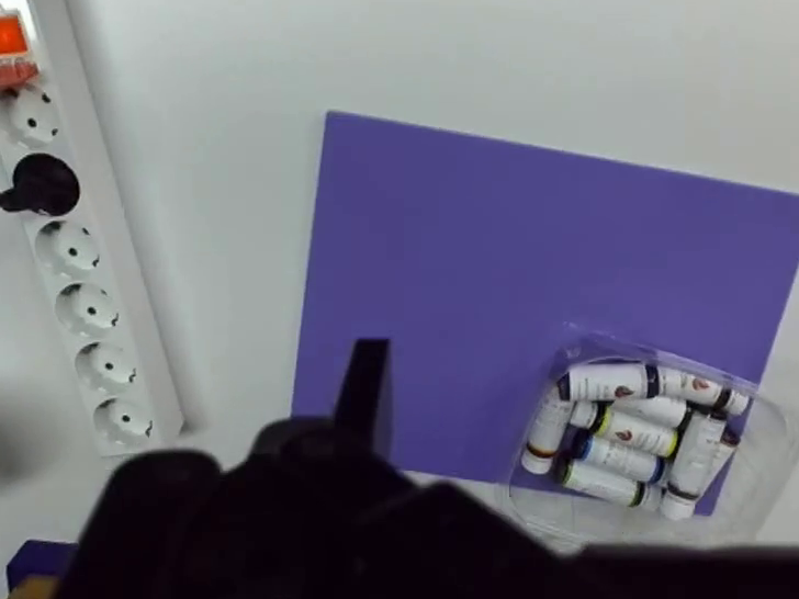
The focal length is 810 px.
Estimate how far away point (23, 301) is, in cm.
55.5
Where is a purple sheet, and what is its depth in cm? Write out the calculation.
Pixel: (493, 240)
Endpoints: (307, 278), (766, 360)
Span in pixels = √((766 − 307)² + (360 − 278)²) = 466 px
Real span ≈ 32.5 cm
Distance = focal length × real span / span in pixels = 810 × 32.5 / 466 = 56.5 cm
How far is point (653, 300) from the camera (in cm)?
55.2
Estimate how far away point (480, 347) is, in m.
0.57
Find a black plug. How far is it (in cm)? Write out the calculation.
Pixel: (44, 191)
Endpoints: (39, 213), (46, 155)
Span in pixels = √((46 − 39)² + (213 − 155)²) = 58 px
Real span ≈ 3.5 cm
Distance = focal length × real span / span in pixels = 810 × 3.5 / 58 = 48.9 cm
